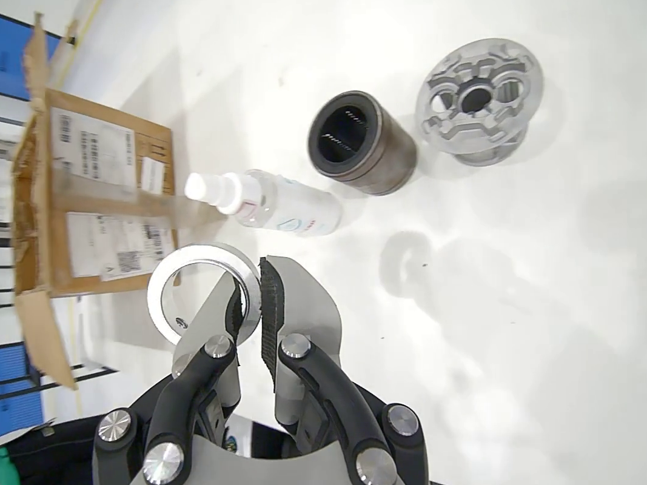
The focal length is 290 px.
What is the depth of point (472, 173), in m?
0.188
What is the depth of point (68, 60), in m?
3.177
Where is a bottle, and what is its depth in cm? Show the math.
Position in the image: (273, 204)
Edges: (255, 228), (271, 174)
Span in pixels = √((271 − 255)² + (228 − 174)²) = 56 px
Physical span ≈ 3.7 cm
Depth = focal length × physical span / span in pixels = 290 × 3.7 / 56 = 19.2 cm
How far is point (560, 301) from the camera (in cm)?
15.9
